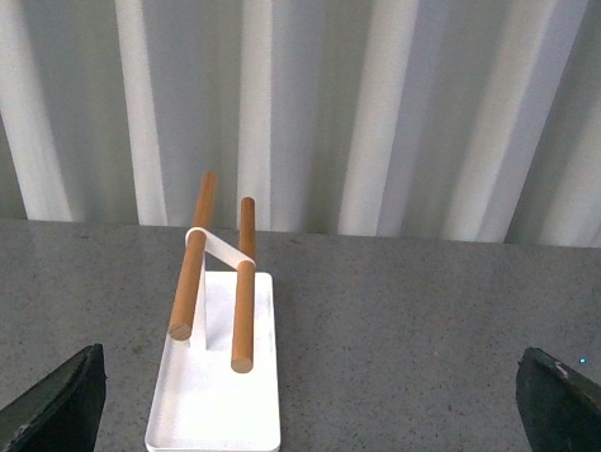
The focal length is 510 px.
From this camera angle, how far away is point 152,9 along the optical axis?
1.837 feet

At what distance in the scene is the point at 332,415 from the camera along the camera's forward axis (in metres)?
0.433

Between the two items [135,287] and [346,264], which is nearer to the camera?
[135,287]

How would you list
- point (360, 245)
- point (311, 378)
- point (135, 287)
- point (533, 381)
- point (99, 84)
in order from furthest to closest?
point (360, 245) → point (99, 84) → point (135, 287) → point (311, 378) → point (533, 381)

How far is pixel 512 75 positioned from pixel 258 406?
1.598 ft

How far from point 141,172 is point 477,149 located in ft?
1.469

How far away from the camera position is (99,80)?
63.6 centimetres

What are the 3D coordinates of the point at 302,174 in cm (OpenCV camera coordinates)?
(0.1, -6.8, 69.2)

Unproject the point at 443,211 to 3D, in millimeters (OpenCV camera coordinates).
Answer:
(207, -20, 761)

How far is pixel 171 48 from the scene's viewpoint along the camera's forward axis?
59.4 centimetres

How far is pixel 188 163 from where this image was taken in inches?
26.61

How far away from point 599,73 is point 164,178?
0.560m

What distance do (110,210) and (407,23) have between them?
1.552 ft

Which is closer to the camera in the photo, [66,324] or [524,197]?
[66,324]

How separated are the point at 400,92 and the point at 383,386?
348mm

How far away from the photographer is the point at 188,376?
0.452 metres

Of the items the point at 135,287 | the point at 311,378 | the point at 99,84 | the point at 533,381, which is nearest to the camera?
the point at 533,381

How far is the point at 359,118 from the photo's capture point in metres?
0.659

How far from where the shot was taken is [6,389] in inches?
16.57

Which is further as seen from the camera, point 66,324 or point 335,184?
point 335,184

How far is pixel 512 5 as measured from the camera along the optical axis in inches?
23.85

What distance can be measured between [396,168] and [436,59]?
140 millimetres

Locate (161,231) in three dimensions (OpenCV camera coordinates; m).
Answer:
(-0.194, 0.008, 0.695)
